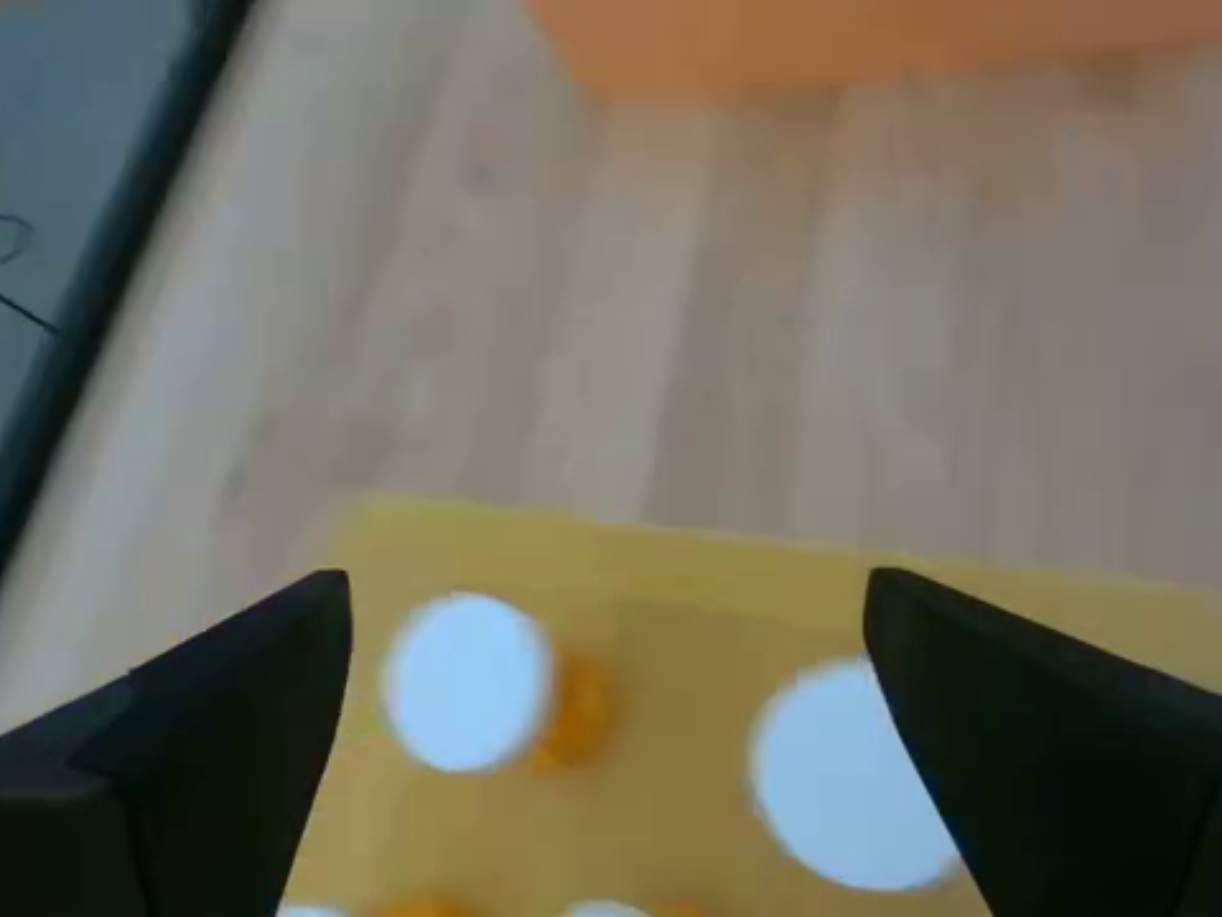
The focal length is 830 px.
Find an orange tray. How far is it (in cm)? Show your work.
Location: (889, 39)
Edges: (558, 52), (1146, 52)
Span in pixels = 1146 - 558 = 588 px
True span ≈ 20.6 cm
Distance = focal length · true span / span in pixels = 830 · 20.6 / 588 = 29.1 cm
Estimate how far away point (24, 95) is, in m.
2.335
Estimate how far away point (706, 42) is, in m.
0.308
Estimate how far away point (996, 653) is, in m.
0.081
